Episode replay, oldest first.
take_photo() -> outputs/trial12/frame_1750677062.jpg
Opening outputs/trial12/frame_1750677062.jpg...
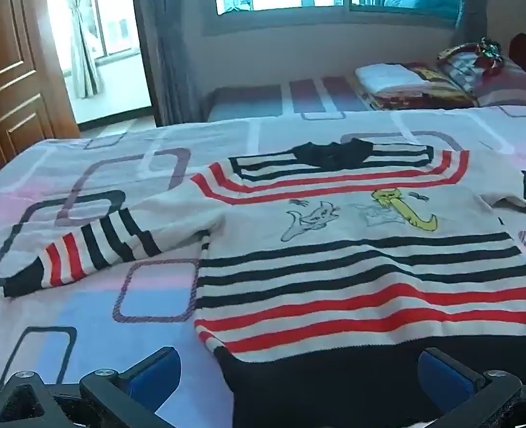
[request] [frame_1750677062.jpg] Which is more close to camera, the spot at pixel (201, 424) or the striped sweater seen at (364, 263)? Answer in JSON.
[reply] {"estimate": "spot at pixel (201, 424)"}
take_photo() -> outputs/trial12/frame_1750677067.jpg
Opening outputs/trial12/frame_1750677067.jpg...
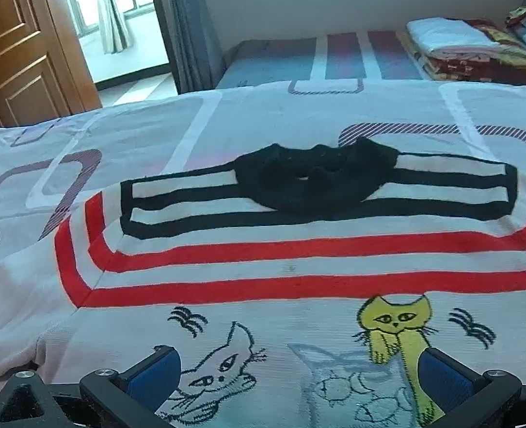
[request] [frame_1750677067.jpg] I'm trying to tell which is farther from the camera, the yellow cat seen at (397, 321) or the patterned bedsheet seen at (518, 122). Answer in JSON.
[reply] {"estimate": "patterned bedsheet"}
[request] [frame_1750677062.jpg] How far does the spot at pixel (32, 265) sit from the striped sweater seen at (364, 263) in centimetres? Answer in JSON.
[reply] {"estimate_cm": 50.4}
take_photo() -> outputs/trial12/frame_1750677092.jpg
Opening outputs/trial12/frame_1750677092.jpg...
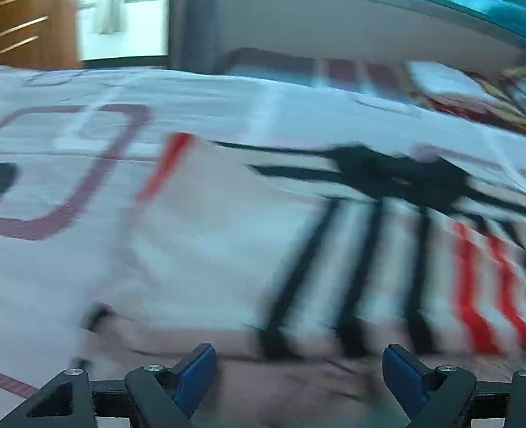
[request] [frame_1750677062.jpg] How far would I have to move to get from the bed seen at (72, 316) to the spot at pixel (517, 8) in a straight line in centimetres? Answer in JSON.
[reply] {"estimate_cm": 281.7}
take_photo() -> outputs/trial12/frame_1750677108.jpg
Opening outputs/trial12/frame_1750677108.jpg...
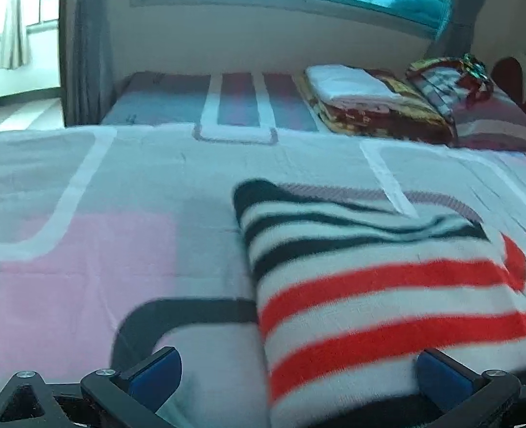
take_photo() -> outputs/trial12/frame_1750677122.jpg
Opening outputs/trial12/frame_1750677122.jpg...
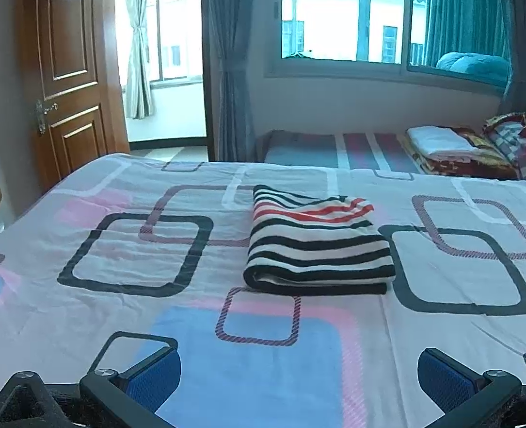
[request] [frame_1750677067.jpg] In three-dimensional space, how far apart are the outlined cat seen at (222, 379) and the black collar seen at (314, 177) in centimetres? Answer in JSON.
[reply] {"estimate_cm": 19.8}
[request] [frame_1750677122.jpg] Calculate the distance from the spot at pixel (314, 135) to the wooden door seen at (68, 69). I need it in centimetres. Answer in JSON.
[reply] {"estimate_cm": 162.5}
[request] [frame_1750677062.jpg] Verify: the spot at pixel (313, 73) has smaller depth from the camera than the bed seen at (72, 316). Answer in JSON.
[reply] {"estimate": false}
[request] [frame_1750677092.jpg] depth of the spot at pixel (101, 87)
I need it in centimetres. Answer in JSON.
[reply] {"estimate_cm": 48.3}
